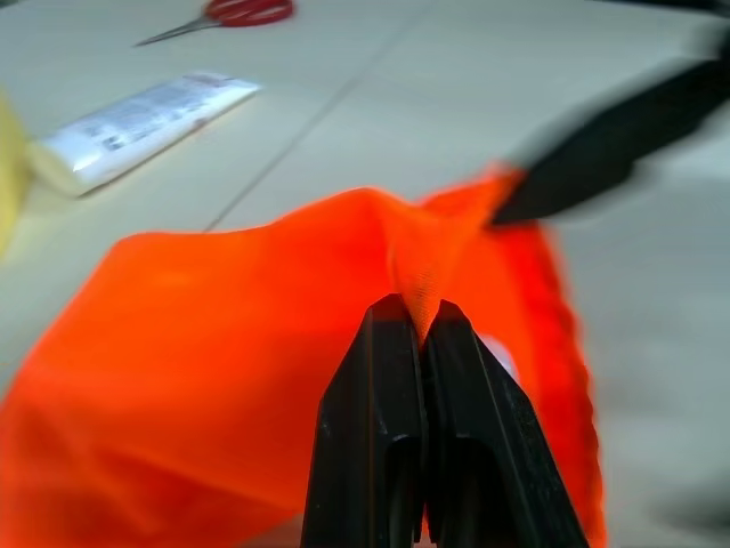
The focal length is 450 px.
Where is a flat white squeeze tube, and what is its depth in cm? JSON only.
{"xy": [137, 119], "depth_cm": 28.1}
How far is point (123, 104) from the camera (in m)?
0.289
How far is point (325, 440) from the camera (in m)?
0.061
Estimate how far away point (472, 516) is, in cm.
6.1
